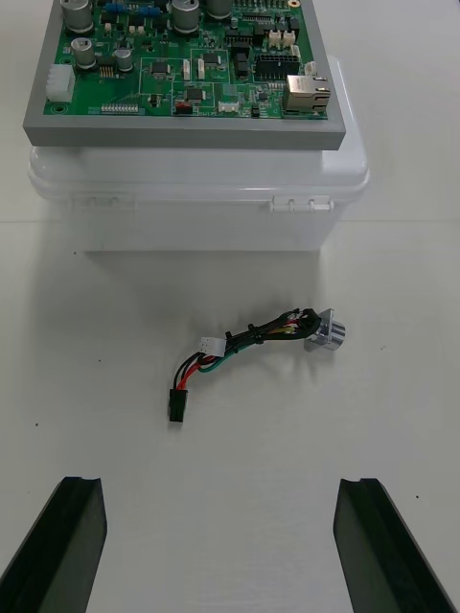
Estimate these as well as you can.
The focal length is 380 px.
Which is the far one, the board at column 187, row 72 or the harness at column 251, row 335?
harness
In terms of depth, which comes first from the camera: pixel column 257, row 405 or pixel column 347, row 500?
pixel column 347, row 500
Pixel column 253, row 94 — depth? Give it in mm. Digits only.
238
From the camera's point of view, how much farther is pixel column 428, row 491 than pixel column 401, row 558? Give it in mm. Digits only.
214
